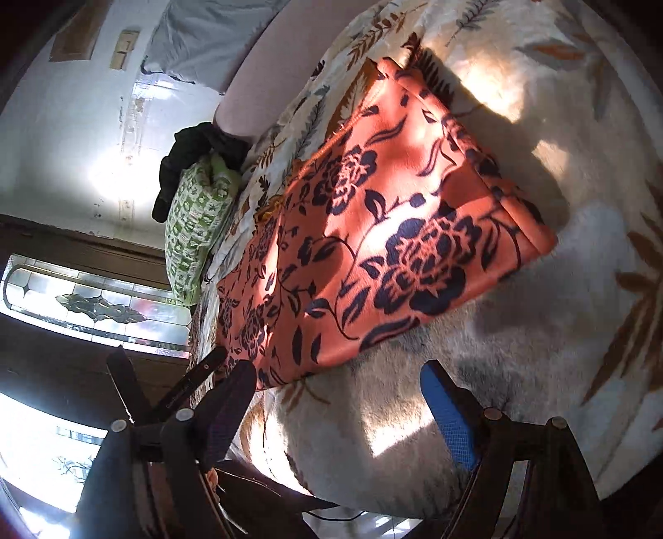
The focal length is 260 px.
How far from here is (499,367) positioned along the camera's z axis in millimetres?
106

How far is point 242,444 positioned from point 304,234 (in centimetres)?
35.8

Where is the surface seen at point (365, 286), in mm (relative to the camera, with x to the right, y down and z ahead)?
(19, -4, 168)

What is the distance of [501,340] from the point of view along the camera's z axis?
0.109m

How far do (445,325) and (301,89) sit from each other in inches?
23.75

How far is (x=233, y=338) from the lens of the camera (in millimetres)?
378

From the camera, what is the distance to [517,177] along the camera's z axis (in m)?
0.111

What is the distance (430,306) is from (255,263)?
0.932ft

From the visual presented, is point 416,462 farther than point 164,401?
No

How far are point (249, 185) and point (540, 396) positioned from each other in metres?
0.705

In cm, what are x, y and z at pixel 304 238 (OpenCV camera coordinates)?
(-3.0, -5.0, 23.3)

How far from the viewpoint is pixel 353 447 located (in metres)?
0.170

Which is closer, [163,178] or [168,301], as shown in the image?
[163,178]

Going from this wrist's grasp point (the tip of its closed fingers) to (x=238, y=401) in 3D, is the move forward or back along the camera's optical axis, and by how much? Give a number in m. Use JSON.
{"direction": "back", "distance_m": 0.043}

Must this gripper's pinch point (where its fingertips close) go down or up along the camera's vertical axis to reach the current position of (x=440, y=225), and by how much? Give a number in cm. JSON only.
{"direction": "up", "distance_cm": 7.4}

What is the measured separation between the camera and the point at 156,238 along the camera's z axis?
1198mm

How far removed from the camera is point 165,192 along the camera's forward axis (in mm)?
643

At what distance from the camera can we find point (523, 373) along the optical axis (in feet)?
0.309

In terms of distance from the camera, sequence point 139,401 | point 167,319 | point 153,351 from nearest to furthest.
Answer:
point 139,401, point 153,351, point 167,319

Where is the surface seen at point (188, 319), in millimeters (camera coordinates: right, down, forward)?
(-801, 146, 1210)

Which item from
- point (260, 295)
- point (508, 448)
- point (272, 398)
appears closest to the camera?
point (508, 448)

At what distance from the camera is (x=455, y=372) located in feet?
0.412

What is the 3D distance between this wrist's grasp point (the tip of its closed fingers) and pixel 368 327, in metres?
0.033

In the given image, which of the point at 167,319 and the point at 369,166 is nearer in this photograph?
the point at 369,166

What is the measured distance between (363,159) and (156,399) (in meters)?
1.294

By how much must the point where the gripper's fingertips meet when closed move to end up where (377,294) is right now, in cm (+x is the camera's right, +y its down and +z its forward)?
(2.5, -3.5, 2.8)

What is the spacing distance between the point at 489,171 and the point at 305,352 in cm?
18.1
